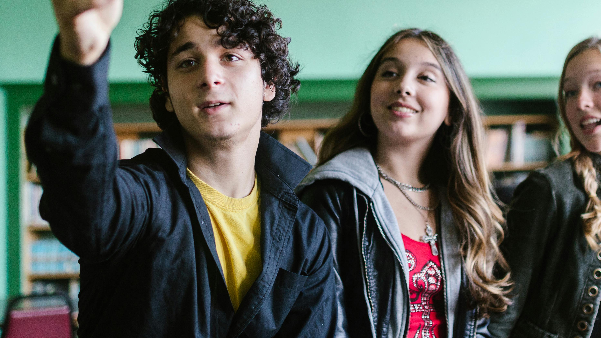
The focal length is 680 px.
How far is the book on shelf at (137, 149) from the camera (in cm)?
505.1
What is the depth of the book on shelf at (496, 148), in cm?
523.8
